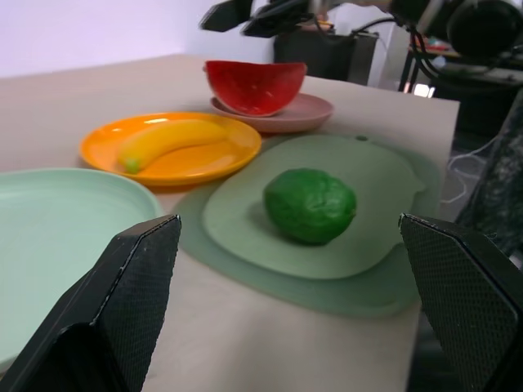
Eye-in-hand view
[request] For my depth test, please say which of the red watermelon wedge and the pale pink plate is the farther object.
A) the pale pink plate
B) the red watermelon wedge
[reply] B)
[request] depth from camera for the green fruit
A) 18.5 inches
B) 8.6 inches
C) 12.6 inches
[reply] B)
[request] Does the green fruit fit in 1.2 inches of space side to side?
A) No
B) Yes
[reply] A)
